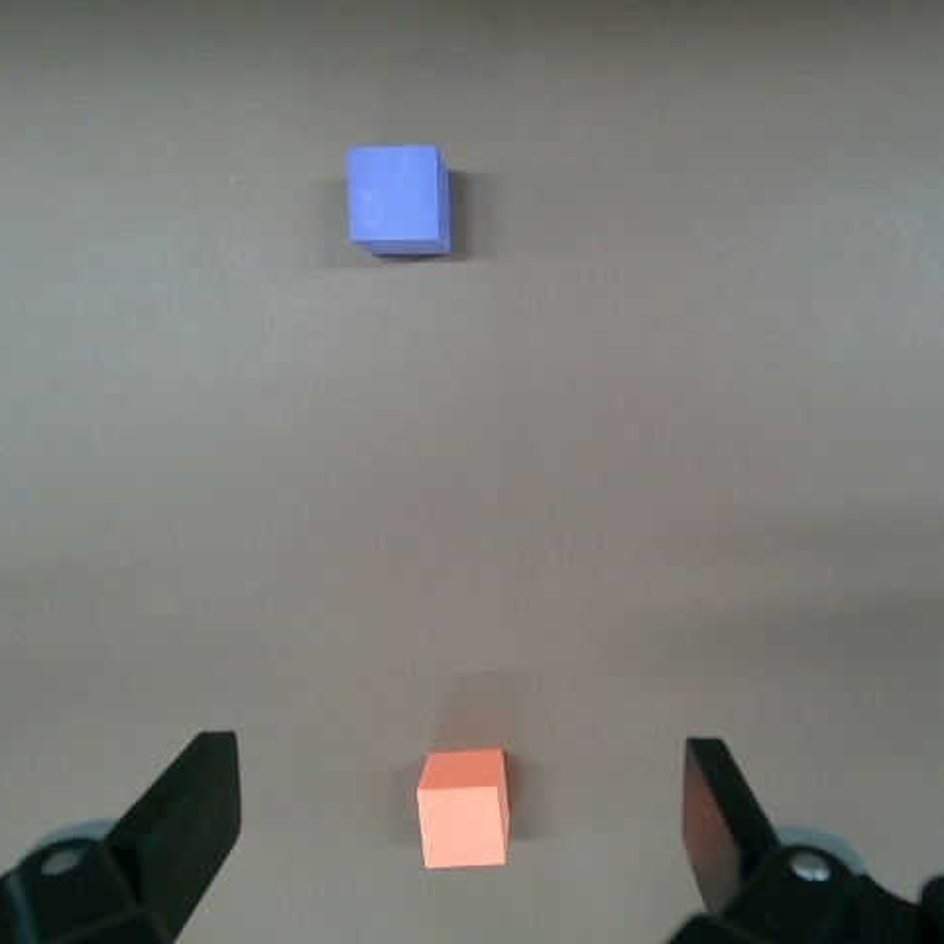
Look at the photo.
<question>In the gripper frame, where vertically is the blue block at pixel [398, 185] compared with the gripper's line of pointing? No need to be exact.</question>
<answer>Up by 210 mm</answer>
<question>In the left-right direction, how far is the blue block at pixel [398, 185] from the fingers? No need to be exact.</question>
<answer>Left by 65 mm</answer>
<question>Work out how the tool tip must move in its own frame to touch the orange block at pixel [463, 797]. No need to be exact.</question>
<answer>Left by 27 mm / down by 225 mm / forward by 376 mm</answer>
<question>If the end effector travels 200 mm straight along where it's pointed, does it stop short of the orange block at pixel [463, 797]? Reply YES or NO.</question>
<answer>YES</answer>
